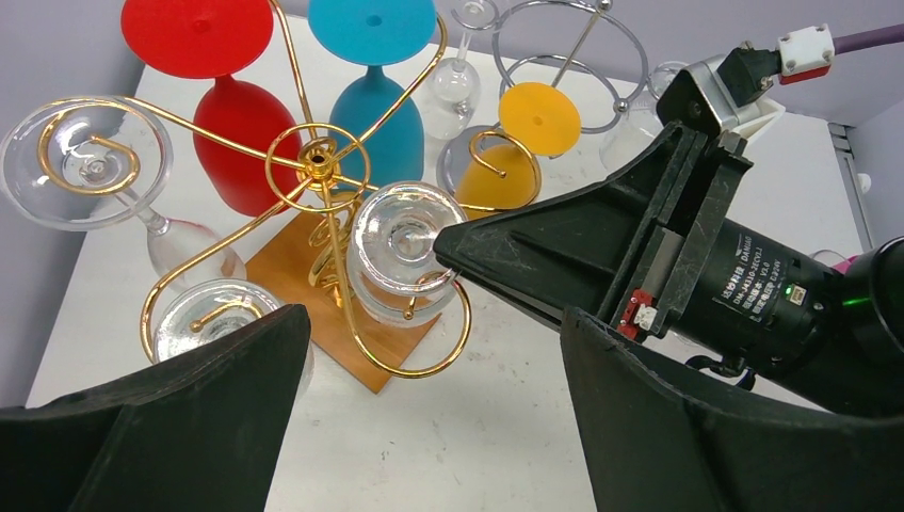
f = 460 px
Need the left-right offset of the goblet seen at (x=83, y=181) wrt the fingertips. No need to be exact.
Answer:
165 millimeters to the left
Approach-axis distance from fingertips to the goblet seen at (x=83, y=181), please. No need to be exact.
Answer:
79 millimeters
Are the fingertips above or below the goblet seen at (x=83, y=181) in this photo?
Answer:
below
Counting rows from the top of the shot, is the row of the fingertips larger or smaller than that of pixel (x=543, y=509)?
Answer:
smaller
